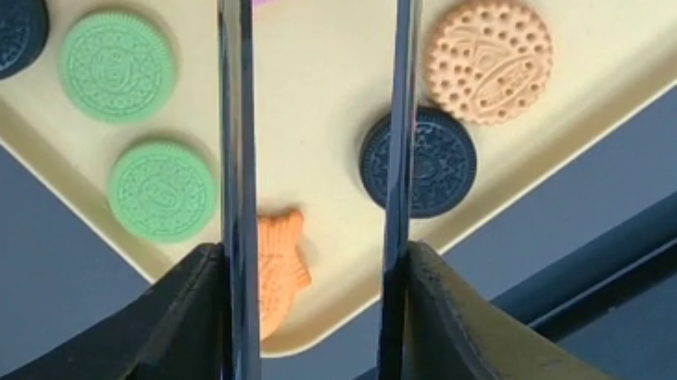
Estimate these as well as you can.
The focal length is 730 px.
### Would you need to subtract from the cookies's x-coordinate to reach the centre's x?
No.

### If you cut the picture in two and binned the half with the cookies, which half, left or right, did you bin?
Left.

